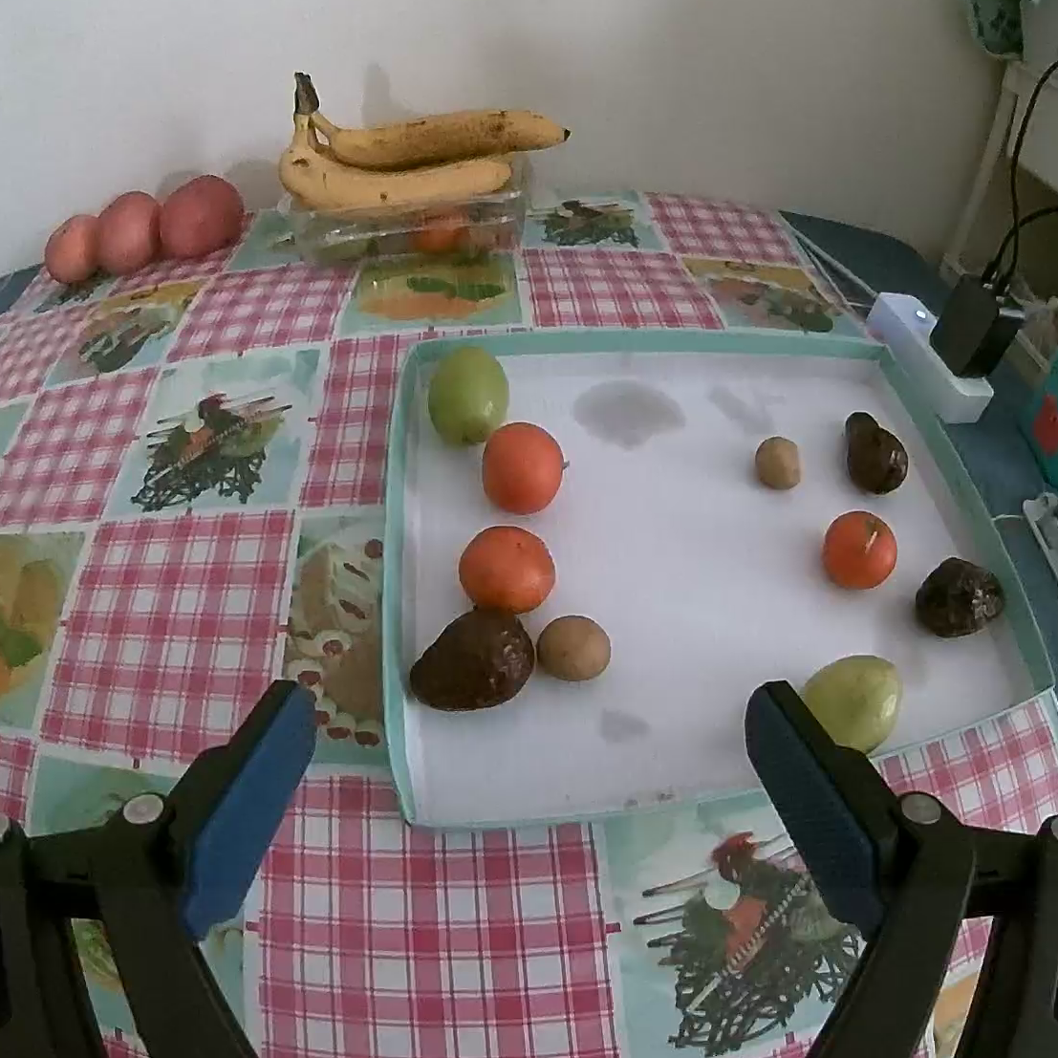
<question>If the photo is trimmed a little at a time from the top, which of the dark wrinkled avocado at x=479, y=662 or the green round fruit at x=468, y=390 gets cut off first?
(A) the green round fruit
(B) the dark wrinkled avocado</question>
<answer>A</answer>
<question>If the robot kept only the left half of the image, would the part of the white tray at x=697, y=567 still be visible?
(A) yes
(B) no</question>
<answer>B</answer>
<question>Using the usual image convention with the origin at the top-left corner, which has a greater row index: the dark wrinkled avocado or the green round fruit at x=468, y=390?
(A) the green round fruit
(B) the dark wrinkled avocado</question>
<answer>B</answer>
